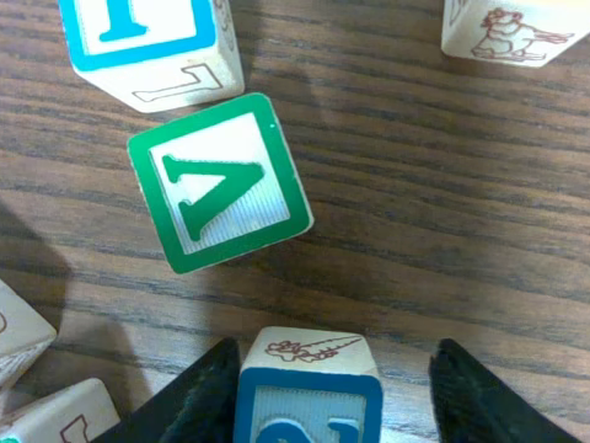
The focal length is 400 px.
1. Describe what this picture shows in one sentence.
Several alphabet blocks with coloured borders and outline drawings sit on a dark wooden surface, with a block between black gripper fingers at the bottom.
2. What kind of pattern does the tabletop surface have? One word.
woodgrain
3. What distance separates pixel (70,421) from the camera? Answer in m. Roughly is fine. Reply in plain English.
0.10 m.
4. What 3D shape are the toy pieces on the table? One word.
cube
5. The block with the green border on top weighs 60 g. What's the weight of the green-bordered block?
60 g
6. What distance separates the spot at (220,182) from the camera? Answer in m. Roughly is fine. Reply in plain English.
The camera is 0.08 m from the spot at (220,182).
